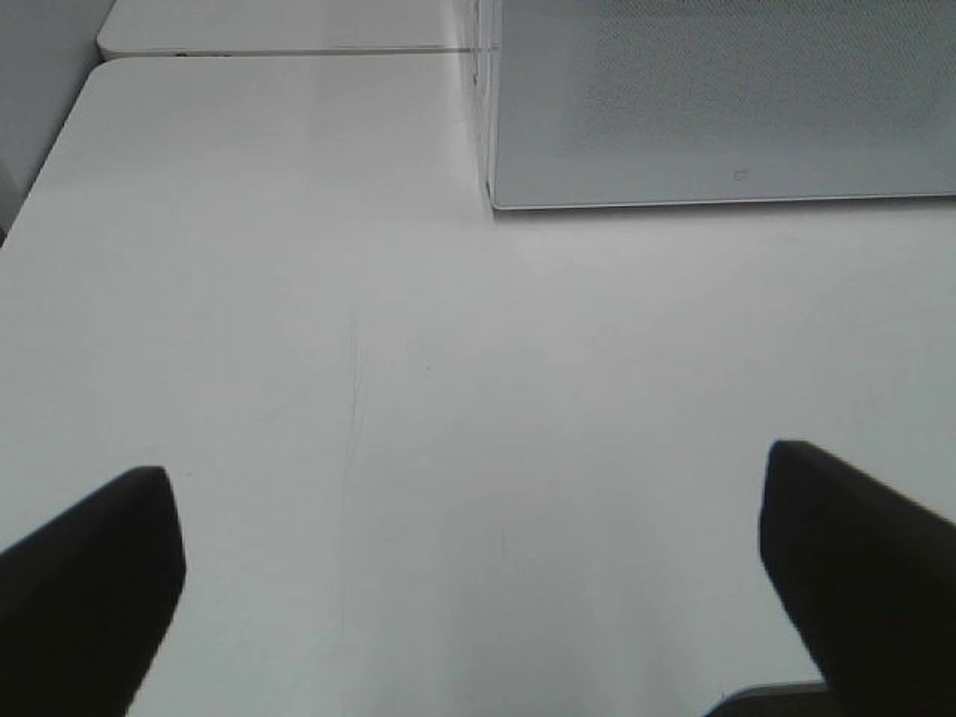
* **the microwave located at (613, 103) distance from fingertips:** 38.9cm.
